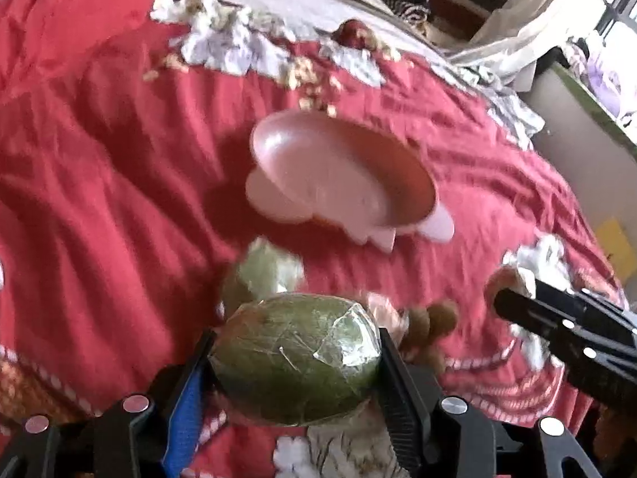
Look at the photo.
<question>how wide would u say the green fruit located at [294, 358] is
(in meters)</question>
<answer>0.050 meters</answer>
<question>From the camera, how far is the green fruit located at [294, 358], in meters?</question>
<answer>0.091 meters</answer>
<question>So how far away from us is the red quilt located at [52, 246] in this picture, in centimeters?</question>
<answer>15.2 centimeters</answer>
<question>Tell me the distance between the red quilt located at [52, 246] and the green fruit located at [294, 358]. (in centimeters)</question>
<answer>14.4 centimeters</answer>
